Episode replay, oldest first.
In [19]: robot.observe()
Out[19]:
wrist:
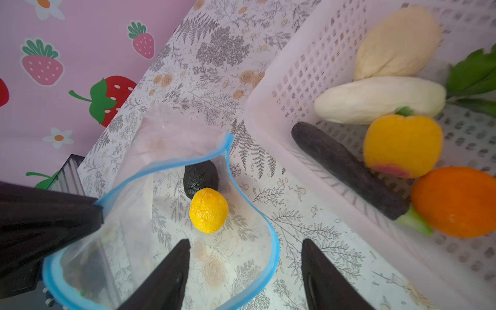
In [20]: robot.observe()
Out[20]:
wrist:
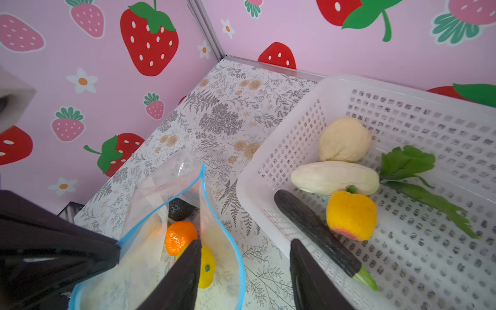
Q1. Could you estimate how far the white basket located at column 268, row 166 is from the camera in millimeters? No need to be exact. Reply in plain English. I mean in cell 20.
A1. Somewhere near 288 mm.

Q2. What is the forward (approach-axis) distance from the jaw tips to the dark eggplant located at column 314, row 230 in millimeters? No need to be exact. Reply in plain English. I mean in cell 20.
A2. 119 mm ahead.

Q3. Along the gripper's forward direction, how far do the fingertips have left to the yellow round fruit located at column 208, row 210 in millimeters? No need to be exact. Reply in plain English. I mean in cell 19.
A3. I'd say 107 mm.

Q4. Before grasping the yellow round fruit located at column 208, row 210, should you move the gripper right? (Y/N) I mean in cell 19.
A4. N.

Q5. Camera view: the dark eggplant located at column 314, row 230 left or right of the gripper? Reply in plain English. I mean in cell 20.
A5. The answer is right.

